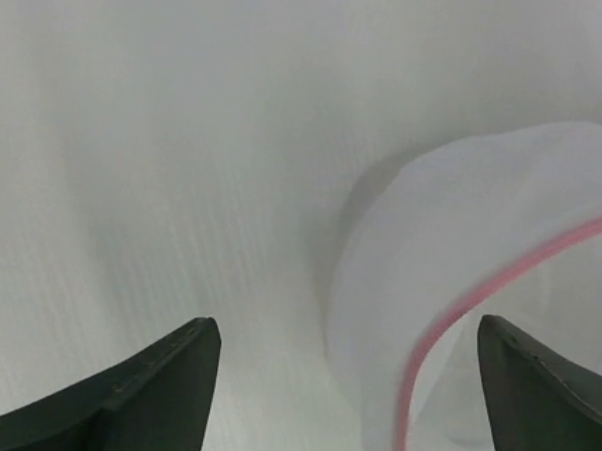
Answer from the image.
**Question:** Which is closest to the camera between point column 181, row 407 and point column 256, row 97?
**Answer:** Point column 181, row 407

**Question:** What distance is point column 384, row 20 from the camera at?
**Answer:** About 27.5 centimetres

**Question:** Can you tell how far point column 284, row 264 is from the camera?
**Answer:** About 26.8 centimetres

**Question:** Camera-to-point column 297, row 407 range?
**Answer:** About 27.0 centimetres

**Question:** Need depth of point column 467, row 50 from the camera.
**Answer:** About 28.4 centimetres

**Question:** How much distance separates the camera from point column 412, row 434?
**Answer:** About 27.8 centimetres

